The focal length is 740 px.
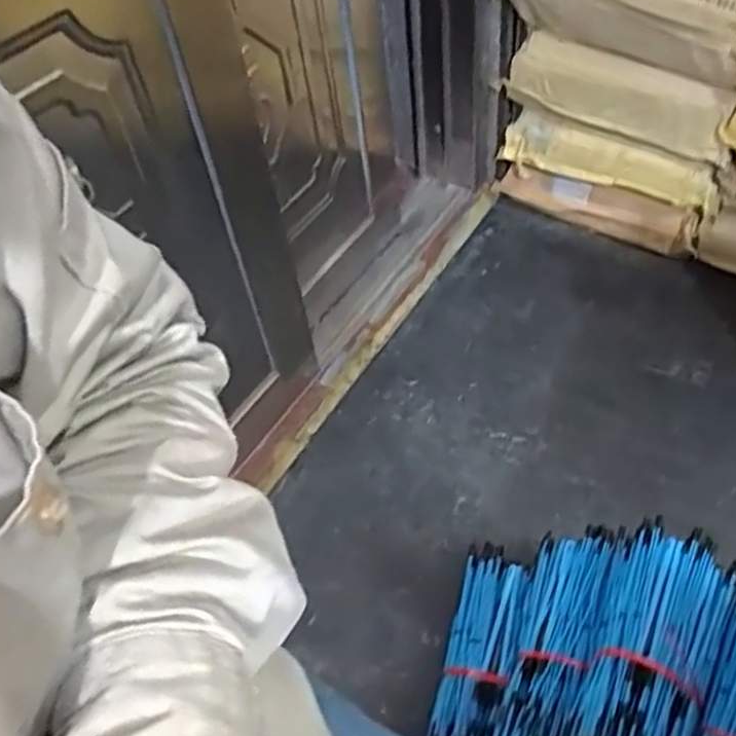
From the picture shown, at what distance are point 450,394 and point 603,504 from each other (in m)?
0.31

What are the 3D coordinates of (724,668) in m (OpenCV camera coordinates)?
(0.347, 0.293, 0.679)

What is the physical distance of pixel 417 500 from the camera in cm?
109.9

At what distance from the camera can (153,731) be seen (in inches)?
8.45

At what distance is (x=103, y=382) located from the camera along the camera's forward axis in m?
0.30

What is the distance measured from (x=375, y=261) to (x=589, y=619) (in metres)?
0.80

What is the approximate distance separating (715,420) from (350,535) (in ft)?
2.07

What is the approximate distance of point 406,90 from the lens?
1495 mm

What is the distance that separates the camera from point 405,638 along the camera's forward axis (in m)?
1.02

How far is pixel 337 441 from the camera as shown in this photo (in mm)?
1213

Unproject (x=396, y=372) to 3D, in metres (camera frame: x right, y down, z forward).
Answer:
(0.054, 0.009, 1.303)

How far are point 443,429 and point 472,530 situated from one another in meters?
0.21

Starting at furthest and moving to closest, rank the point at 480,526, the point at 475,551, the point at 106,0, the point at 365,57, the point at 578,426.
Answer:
the point at 365,57 > the point at 578,426 > the point at 480,526 > the point at 475,551 > the point at 106,0

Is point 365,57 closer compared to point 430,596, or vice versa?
point 430,596

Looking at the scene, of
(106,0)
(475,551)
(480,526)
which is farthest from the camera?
(480,526)

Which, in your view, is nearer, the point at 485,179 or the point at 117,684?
the point at 117,684

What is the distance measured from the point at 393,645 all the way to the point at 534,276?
74.5 cm

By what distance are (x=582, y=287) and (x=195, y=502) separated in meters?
1.23

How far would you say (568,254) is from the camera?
148.0 centimetres

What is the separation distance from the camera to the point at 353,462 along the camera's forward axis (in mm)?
1170

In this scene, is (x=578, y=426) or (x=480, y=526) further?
(x=578, y=426)

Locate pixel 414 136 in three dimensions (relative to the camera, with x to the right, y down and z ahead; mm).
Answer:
(105, -497, 1583)

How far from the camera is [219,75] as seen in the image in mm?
951
